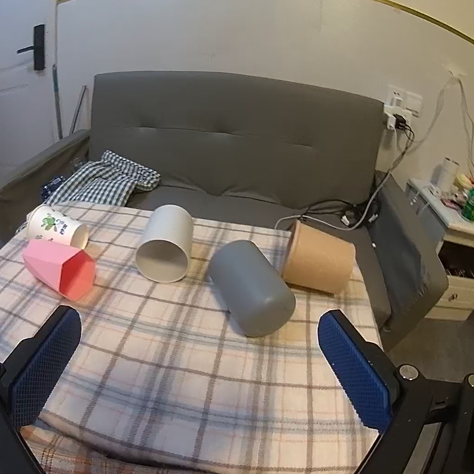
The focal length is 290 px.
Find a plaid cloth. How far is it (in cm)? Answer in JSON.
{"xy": [107, 180], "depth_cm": 101.6}
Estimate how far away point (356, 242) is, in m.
0.843
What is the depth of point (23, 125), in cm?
136.6
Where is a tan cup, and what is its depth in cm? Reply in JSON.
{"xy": [320, 261], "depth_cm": 33.1}
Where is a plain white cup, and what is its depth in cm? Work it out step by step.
Location: (164, 251)
Edge pixels: (154, 281), (179, 206)
Apparent size = √((179 - 154)² + (281 - 206)²) = 79 px
True size ≈ 11.2 cm
Distance from the camera = focal length · true size / apparent size = 290 · 11.2 / 79 = 41.1 cm
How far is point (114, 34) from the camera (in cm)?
99.2
